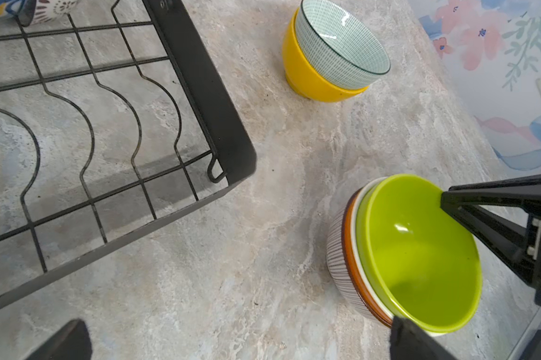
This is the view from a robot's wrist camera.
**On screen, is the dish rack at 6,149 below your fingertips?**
No.

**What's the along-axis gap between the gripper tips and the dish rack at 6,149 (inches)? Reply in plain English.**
Counting only the direction the gripper points, the dish rack at 6,149 is ahead of the jaw tips by 5.0 inches.

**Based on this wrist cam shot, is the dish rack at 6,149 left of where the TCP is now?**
Yes.

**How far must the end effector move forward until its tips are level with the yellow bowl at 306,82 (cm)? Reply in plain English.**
Looking down the gripper's axis, the fingertips are behind the yellow bowl at 306,82 by 25.3 centimeters.

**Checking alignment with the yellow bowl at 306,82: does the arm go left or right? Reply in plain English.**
With the gripper as reference, the yellow bowl at 306,82 sits to the right.

